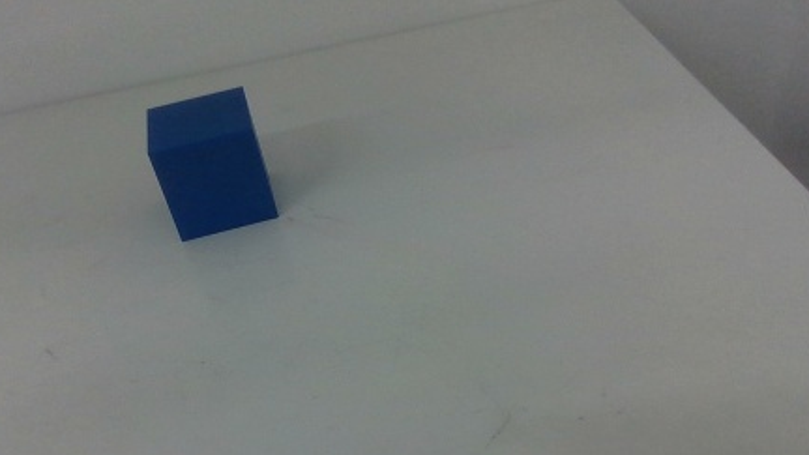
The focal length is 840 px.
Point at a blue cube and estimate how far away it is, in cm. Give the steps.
Location: (212, 161)
Edges: (190, 100), (226, 228)
Size in the image = sqrt((226 - 190)**2 + (228 - 100)**2) = 133 px
True size ~ 6.9 cm
Depth = focal length * true size / size in the image = 840 * 6.9 / 133 = 43.6 cm
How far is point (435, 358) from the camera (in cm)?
33.2
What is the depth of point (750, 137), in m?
0.417
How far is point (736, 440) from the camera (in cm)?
27.4
